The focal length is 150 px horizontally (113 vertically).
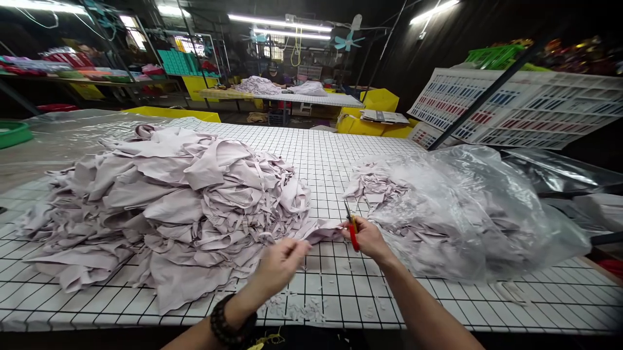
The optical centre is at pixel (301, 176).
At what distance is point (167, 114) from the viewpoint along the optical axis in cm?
138.0

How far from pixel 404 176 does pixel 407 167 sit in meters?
0.087

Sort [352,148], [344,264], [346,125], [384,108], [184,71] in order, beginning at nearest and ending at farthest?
[344,264], [352,148], [346,125], [384,108], [184,71]

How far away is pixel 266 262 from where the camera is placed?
25.9cm

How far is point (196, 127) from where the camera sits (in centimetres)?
103.5

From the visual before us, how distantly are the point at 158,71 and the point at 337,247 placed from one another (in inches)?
146.13

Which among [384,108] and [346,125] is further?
[384,108]

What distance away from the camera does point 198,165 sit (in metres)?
0.326

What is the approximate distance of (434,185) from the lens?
1.637 feet

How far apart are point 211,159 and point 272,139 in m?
0.707

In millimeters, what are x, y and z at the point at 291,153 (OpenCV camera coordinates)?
(-60, -177, 890)

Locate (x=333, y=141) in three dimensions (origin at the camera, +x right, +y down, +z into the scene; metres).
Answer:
(0.217, -0.319, 1.054)

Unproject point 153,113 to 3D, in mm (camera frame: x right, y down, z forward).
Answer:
(-1370, -775, 1412)

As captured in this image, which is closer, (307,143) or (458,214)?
(458,214)

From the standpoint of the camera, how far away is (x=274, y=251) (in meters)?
0.272

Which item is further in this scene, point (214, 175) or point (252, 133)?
point (252, 133)

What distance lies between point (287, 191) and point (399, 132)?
1.757 m

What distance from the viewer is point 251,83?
2.266 meters

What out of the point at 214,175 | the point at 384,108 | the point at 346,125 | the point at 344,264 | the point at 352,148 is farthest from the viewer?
the point at 384,108

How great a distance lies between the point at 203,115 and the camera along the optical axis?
1.319 m

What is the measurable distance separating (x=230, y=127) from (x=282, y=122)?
1.635 metres

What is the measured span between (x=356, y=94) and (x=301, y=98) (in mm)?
1271

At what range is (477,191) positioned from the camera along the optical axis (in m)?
0.452
